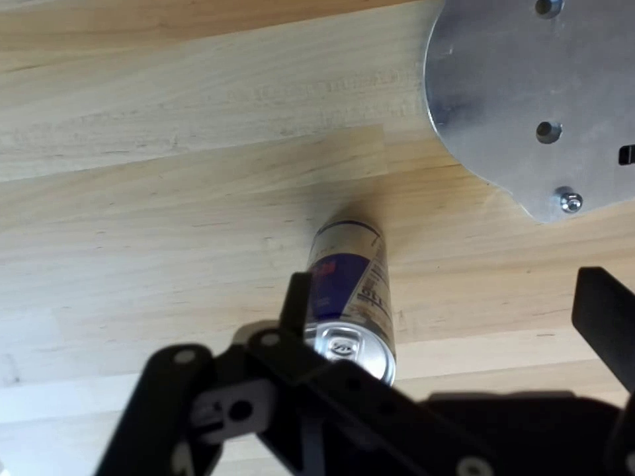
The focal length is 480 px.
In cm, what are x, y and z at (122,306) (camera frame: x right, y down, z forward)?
(-14.7, 5.2, 37.9)

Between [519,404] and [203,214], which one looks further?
[203,214]

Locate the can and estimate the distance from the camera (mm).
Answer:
(350, 283), 242 mm

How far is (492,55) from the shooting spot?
266 mm

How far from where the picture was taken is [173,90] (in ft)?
1.024

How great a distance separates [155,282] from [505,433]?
32.2 cm

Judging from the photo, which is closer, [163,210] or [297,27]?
[297,27]

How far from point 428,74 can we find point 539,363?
236 millimetres

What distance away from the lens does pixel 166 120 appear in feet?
1.049

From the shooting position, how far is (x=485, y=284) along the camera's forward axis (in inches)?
13.44

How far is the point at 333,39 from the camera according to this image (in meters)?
0.290

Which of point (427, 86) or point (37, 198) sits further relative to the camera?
point (37, 198)

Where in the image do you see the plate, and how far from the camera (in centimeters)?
(594,79), 26.5 centimeters

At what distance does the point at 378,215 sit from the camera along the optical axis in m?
0.330

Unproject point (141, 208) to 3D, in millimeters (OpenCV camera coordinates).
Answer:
(-122, -21, 346)

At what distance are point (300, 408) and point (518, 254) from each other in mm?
276

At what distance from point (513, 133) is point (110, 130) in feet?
0.842

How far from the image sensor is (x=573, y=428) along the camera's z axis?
8.4 cm

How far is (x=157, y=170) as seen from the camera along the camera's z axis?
0.334 m
